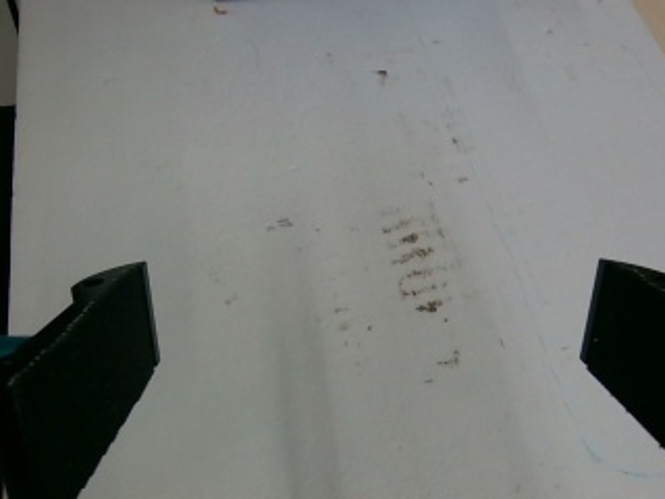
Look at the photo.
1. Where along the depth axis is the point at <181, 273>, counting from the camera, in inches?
10.5 in
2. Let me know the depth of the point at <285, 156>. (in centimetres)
30.4 cm
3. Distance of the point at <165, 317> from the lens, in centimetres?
25.6 cm
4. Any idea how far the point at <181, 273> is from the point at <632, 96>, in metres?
0.363 m
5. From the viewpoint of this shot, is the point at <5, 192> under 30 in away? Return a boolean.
True
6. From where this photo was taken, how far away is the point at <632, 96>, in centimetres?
35.8 cm
